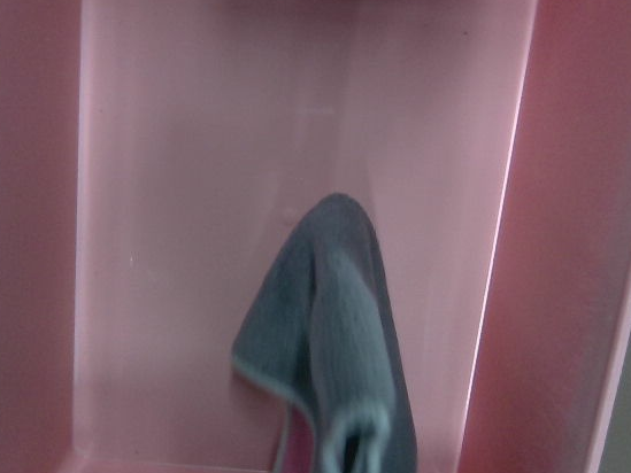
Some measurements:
1. Let me know the depth of the spot at <36, 107>.
Options: 15.6 cm | 31.9 cm | 22.3 cm | 10.9 cm
22.3 cm
2. Depth reading at the spot at <532, 48>?
Options: 16.3 cm | 10.0 cm | 26.6 cm | 43.2 cm
26.6 cm
3. Checking: how far is the spot at <463, 278> from my camera right now?
Options: 29.0 cm | 14.7 cm
29.0 cm
4. Estimate the camera's range to the spot at <476, 305>.
Options: 44.9 cm | 29.4 cm
29.4 cm
5. Please identify which of the spot at <210, 304> and the spot at <12, 194> is nearest the camera.
Options: the spot at <12, 194> | the spot at <210, 304>
the spot at <12, 194>
6. Measure the spot at <463, 278> to the spot at <36, 107>, straight line.
Options: 73.4 cm | 22.5 cm | 49.5 cm | 33.3 cm
22.5 cm
